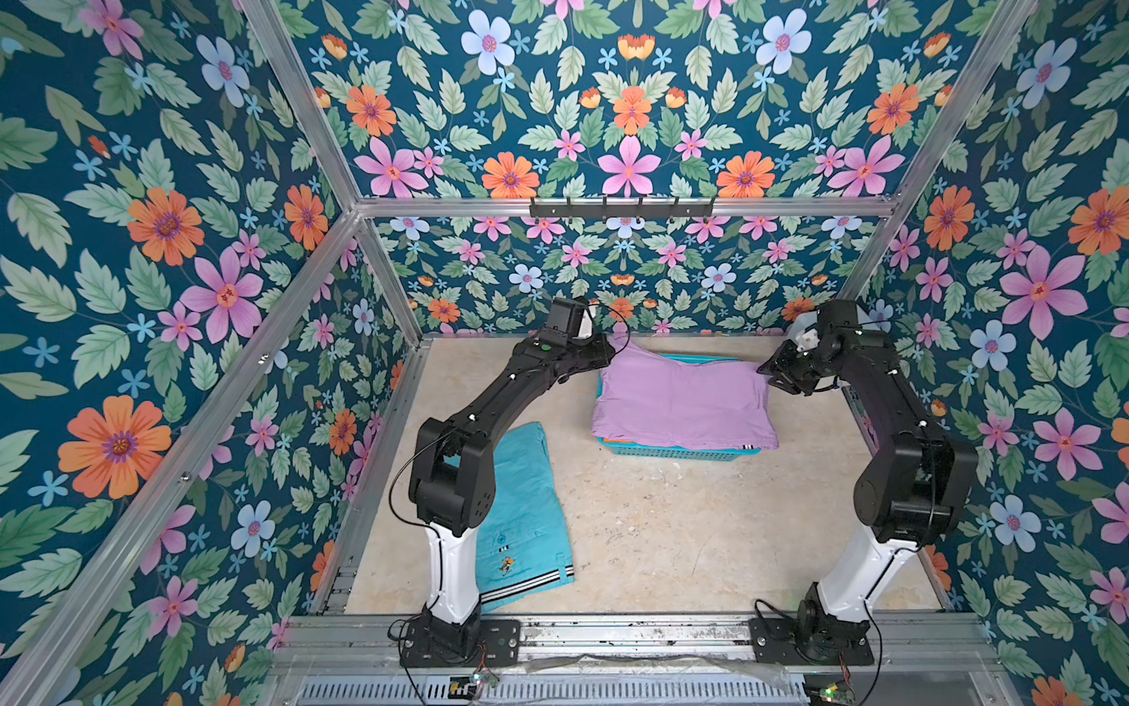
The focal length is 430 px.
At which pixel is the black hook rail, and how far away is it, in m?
(568, 210), 0.947 m
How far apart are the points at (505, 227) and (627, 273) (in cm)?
32.4
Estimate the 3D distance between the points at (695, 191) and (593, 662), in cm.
94.6
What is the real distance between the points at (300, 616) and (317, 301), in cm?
60.7
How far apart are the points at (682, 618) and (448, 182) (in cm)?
99.1
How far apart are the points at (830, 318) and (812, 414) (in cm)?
40.7
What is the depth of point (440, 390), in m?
1.12
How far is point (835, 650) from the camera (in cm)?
69.1
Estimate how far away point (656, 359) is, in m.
1.03
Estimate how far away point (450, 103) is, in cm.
80.4
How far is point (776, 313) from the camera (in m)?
1.22
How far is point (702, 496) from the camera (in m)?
0.93
